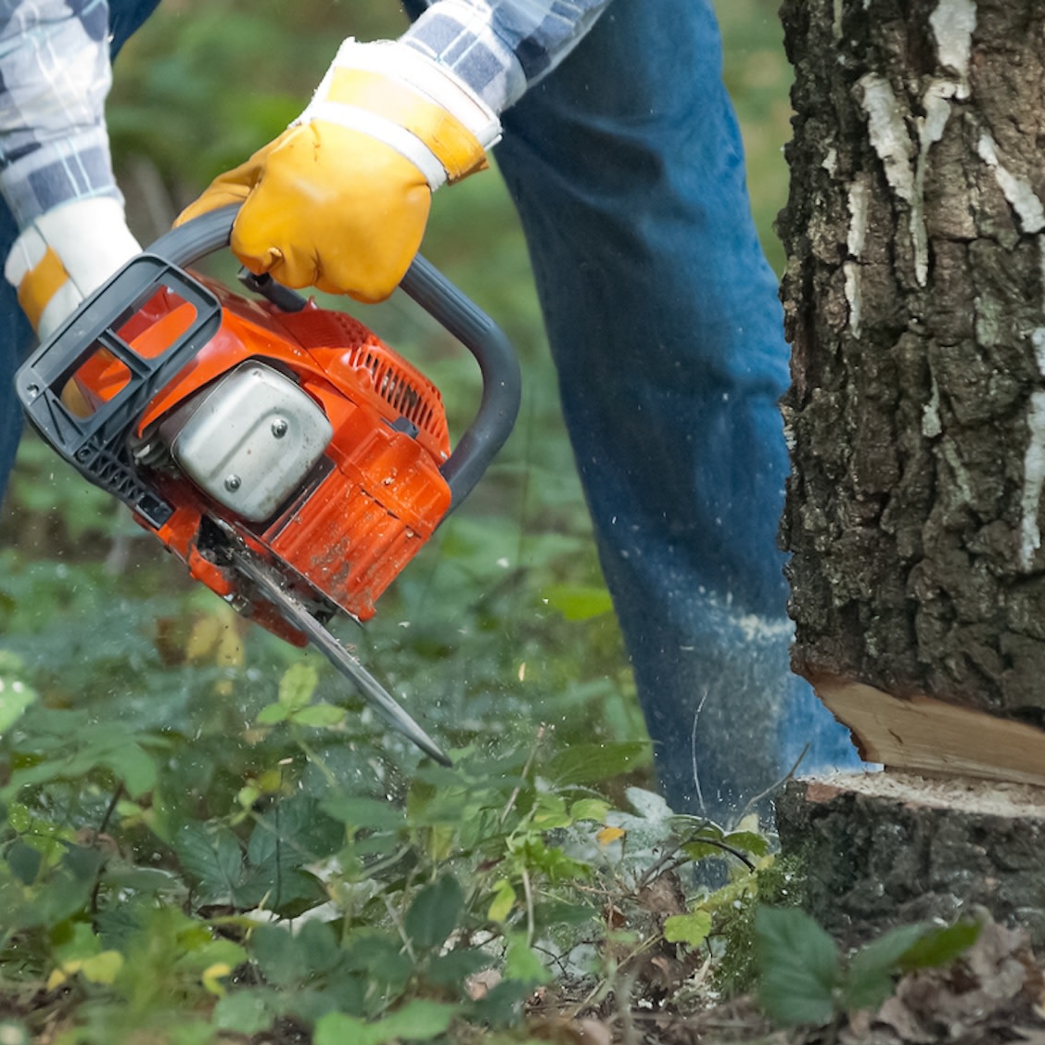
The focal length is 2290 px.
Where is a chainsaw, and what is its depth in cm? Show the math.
Location: (268, 433)
Edge pixels: (70, 321), (434, 528)
Apparent size = sqrt((434 - 70)^2 + (528 - 321)^2) = 419 px
Physical size ≈ 27.8 cm
Depth = focal length * physical size / apparent size = 2290 * 27.8 / 419 = 151.9 cm
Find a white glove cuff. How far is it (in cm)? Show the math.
Location: (416, 82)
Edge pixels: (325, 77), (498, 133)
Apparent size = sqrt((498 - 325)^2 + (133 - 77)^2) = 182 px
Physical size ≈ 11.4 cm
Depth = focal length * physical size / apparent size = 2290 * 11.4 / 182 = 143.4 cm
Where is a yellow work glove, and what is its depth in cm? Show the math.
Location: (354, 173)
Edge pixels: (254, 269), (453, 77)
Apparent size = sqrt((453 - 254)^2 + (269 - 77)^2) = 277 px
Physical size ≈ 17.3 cm
Depth = focal length * physical size / apparent size = 2290 * 17.3 / 277 = 143.0 cm
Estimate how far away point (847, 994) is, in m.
1.146
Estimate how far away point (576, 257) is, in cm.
169.5
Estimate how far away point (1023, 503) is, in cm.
123.9
